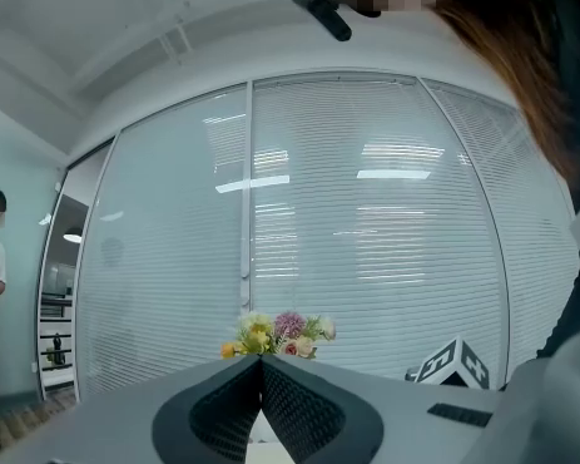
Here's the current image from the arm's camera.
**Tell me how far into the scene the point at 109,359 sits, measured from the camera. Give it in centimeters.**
51.9

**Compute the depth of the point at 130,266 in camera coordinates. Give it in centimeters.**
68.1

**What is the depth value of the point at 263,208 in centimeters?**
72.2

